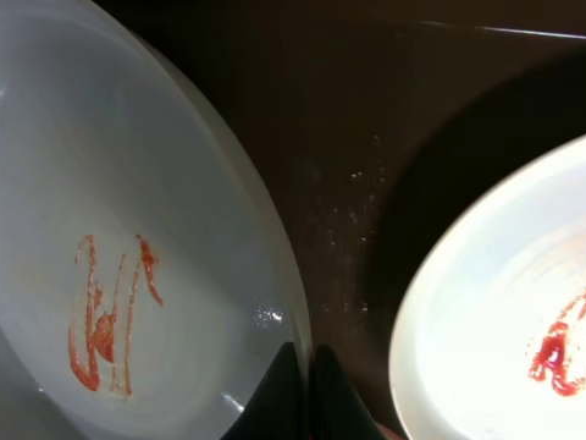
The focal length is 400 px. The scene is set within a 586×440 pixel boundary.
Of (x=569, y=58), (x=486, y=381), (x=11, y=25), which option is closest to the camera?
(x=569, y=58)

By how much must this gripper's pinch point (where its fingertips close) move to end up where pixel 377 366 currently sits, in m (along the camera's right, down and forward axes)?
(0.037, 0.033, 0.088)

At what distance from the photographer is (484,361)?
0.168m

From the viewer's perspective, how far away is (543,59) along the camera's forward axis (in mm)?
130

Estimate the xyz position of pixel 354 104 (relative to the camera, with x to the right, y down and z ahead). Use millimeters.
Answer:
(23, -42, 144)

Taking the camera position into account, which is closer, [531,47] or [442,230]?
[531,47]

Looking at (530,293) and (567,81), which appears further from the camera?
(530,293)

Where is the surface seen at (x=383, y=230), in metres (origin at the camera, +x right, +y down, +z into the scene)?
(0.037, 0.004, 0.159)

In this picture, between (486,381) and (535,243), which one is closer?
(535,243)

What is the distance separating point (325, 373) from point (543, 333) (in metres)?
0.131

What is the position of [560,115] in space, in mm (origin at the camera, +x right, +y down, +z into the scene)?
(94, -37, 135)

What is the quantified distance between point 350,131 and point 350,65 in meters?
0.023

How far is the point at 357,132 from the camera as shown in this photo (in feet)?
0.484

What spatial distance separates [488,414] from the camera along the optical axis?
17.8 centimetres

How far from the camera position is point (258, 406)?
64 millimetres

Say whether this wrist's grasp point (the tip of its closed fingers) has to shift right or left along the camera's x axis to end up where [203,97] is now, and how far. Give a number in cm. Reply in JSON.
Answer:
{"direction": "left", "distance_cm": 3.6}

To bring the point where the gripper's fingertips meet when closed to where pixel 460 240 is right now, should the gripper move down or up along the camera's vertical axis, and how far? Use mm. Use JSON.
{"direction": "up", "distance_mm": 27}

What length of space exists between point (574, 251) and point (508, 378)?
2.49 inches

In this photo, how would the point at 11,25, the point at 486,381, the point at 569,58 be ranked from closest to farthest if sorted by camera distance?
the point at 569,58
the point at 11,25
the point at 486,381

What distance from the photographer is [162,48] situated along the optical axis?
147mm

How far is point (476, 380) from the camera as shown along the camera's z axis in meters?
0.172

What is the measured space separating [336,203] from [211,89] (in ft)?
0.212

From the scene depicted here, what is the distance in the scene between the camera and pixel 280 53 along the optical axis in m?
0.142

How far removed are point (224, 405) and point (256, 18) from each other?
0.463 feet

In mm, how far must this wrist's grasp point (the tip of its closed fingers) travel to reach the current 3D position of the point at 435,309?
84

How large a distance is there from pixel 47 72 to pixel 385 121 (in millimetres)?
135

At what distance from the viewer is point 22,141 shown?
17.3 cm
